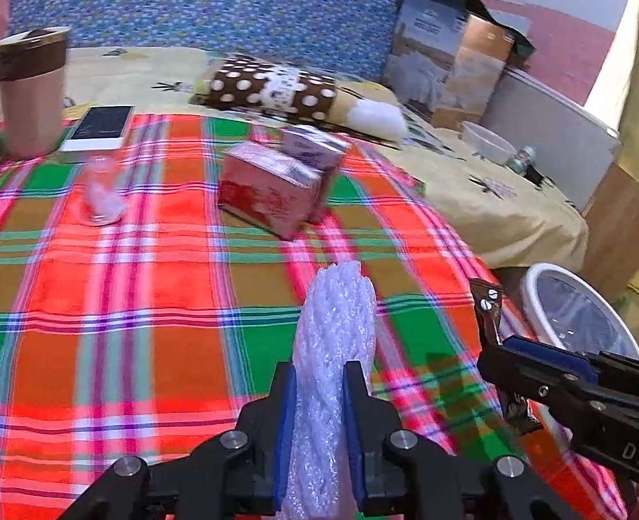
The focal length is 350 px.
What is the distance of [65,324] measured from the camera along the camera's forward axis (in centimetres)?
15.9

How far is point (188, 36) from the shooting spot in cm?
107.2

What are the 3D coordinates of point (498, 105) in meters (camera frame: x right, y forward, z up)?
(0.760, 1.269, 0.674)

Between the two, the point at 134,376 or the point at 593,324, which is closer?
the point at 134,376

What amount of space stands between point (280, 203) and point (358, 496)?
219 millimetres

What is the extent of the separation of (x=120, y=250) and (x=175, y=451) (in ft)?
0.468

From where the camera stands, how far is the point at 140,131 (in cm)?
35.6

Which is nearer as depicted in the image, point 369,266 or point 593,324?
point 369,266

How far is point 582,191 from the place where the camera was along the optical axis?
3.180 ft

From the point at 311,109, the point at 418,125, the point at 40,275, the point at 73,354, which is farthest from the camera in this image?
the point at 418,125

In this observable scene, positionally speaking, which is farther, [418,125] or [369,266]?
[418,125]

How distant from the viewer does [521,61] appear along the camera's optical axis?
1161mm

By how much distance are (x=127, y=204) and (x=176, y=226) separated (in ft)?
0.170

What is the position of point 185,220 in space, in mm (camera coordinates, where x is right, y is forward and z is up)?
(-102, 255, 31)

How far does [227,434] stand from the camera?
7.8 cm

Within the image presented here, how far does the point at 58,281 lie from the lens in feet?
0.579

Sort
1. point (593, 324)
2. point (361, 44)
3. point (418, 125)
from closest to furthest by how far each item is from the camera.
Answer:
1. point (593, 324)
2. point (418, 125)
3. point (361, 44)

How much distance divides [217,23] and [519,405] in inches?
56.52

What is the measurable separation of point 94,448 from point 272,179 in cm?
20.6

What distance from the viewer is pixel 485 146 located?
109.8 cm

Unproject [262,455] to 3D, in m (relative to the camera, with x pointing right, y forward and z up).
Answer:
(-0.014, 0.074, -0.046)

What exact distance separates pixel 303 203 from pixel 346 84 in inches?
27.57

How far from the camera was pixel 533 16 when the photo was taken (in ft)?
3.432
